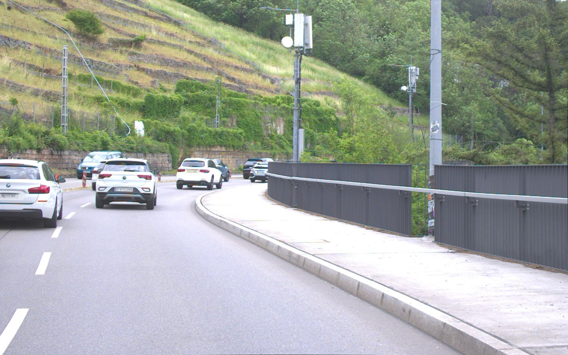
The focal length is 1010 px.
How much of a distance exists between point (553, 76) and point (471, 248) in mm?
16529

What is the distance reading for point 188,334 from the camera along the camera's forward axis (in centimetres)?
898

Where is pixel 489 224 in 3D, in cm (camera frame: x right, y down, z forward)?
(305, 74, 1493)

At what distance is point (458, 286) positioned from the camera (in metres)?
11.1

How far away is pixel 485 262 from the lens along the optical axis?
1368 centimetres

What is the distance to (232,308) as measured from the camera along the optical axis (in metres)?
10.7

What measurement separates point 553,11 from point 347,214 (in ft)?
36.7

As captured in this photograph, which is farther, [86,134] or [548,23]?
[86,134]

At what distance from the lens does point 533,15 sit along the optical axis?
99.6ft

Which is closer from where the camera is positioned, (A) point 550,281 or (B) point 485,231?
(A) point 550,281

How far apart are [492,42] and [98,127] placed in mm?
47745

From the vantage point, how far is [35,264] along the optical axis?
1434 centimetres

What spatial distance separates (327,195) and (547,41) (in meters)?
8.12

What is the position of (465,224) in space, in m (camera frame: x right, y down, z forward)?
(2.87, 0.79, 15.88)

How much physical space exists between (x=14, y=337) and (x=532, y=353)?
4.34m

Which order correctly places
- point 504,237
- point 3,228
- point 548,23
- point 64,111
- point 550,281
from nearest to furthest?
point 550,281 < point 504,237 < point 3,228 < point 548,23 < point 64,111

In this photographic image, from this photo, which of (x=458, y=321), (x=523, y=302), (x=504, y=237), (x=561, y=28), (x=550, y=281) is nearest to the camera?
(x=458, y=321)

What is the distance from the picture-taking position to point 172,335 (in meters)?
8.97

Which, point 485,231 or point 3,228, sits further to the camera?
point 3,228

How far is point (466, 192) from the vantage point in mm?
15362

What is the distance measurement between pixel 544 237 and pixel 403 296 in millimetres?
3611

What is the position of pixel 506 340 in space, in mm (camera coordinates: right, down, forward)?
(1712, 1266, 7740)

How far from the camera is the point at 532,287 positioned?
1085 centimetres
